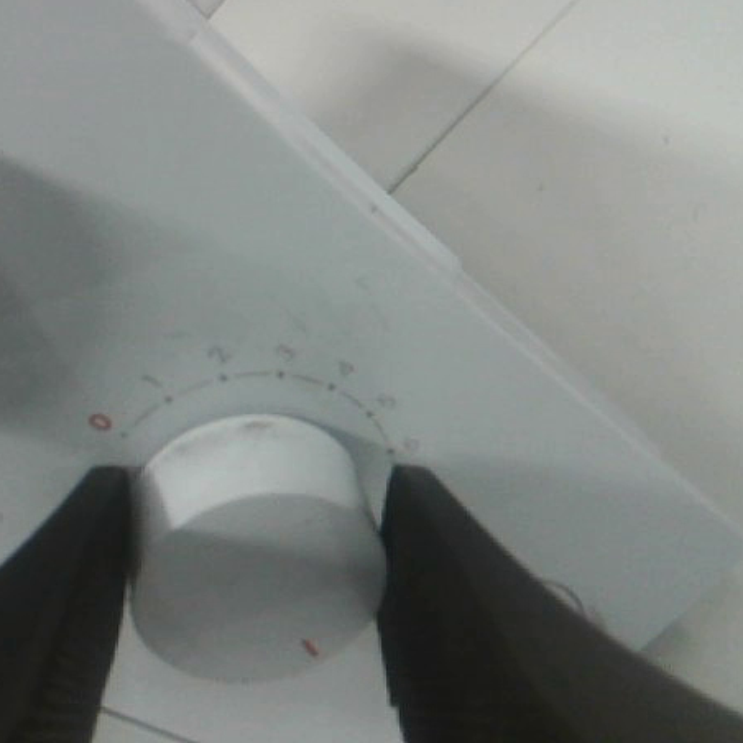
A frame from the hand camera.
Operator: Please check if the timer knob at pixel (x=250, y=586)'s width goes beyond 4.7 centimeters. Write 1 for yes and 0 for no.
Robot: 0
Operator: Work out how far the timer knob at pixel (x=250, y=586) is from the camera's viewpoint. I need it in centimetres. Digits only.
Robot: 11.0
